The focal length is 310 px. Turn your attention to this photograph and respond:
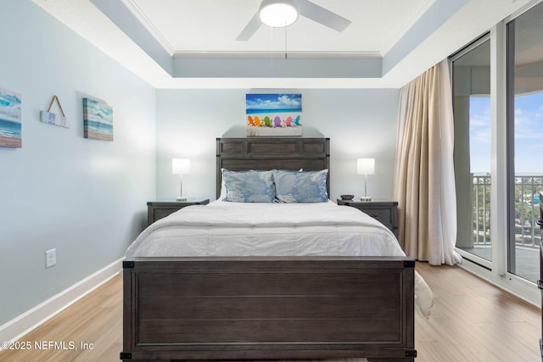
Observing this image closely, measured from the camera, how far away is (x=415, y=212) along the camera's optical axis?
373 cm

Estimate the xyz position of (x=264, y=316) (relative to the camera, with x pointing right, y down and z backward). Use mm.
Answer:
(-38, 719, -1621)

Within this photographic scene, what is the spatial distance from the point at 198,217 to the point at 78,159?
1.39 m

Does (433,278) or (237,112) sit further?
(237,112)

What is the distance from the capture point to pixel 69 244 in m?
2.56

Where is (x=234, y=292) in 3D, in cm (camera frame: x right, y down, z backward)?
(-20, 60, -163)

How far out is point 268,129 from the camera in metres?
4.29

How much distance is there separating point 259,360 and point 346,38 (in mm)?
3221

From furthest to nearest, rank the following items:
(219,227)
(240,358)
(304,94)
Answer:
(304,94)
(219,227)
(240,358)

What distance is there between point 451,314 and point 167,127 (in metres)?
3.91

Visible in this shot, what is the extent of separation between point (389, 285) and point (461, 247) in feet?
8.47

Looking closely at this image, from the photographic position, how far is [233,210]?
262 centimetres

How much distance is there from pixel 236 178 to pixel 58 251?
1.78 m

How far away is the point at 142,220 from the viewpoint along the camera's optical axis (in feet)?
13.0

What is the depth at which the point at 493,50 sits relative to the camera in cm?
286

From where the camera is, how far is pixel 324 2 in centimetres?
265

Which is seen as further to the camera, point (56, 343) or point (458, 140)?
point (458, 140)

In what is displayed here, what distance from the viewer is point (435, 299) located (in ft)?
8.54

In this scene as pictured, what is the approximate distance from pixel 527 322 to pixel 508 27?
2484 millimetres

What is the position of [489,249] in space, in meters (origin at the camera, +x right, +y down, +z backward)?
(2.36, 0.74, -3.30)

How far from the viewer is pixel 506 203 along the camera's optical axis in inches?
110

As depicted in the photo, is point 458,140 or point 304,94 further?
point 304,94

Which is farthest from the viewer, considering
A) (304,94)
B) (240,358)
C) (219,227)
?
(304,94)
